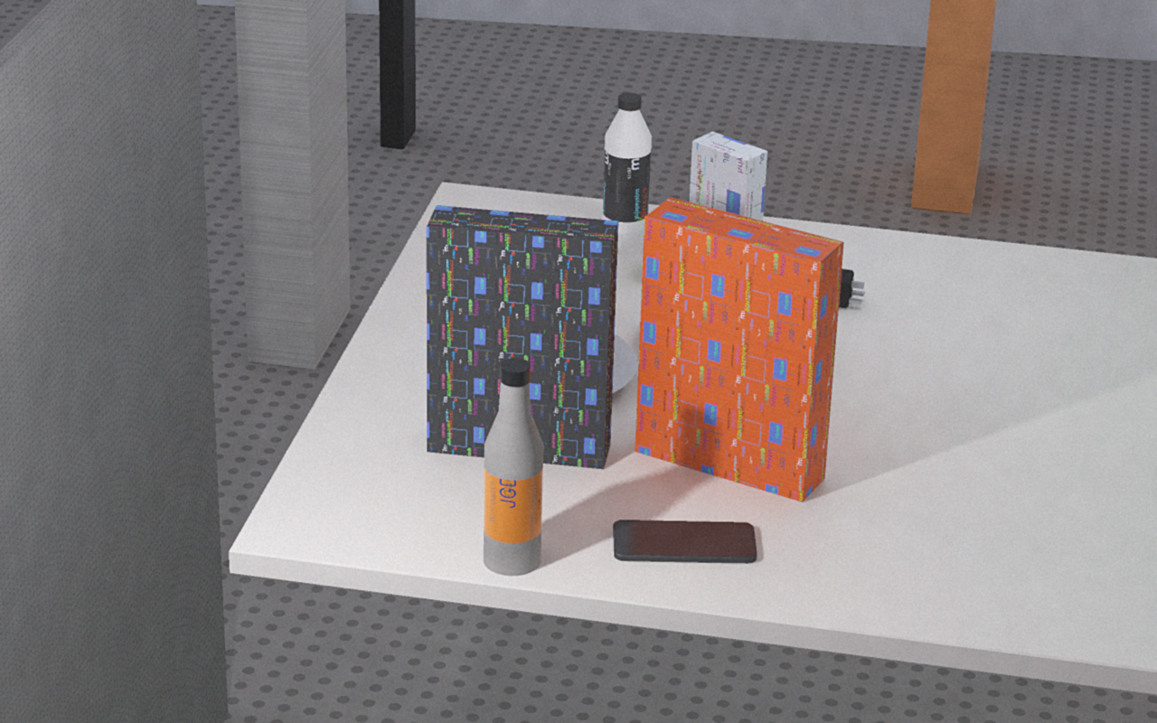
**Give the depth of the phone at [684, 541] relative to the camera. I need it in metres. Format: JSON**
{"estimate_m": 2.84}

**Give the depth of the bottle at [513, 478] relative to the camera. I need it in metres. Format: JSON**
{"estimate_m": 2.74}

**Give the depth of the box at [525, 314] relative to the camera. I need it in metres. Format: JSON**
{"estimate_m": 2.91}

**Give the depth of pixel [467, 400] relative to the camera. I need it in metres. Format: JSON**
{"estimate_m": 2.97}

